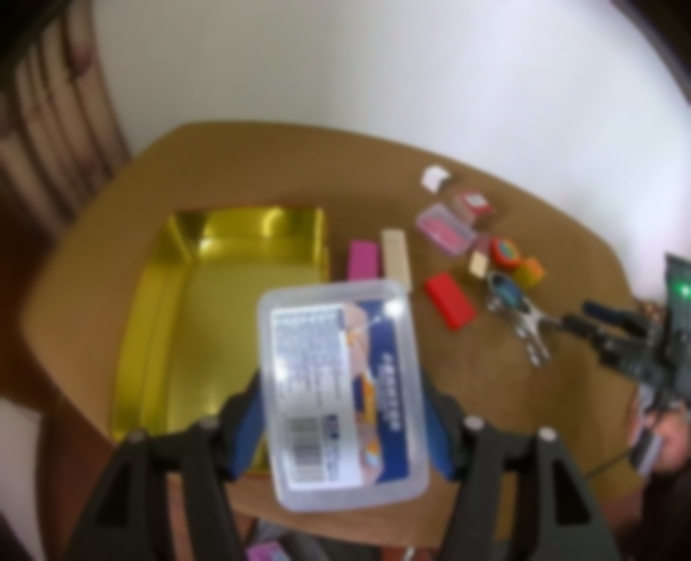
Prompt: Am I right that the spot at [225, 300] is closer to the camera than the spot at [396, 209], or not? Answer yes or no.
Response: yes

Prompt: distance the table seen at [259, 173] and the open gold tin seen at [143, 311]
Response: about 11 in

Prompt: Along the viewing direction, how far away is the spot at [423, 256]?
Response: about 12 in

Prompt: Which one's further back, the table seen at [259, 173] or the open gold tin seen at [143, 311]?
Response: the table

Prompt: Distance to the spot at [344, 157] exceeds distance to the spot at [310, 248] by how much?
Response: about 5 in

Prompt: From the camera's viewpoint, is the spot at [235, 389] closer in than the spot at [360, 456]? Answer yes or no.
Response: no

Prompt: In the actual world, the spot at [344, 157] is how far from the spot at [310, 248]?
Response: about 9 in

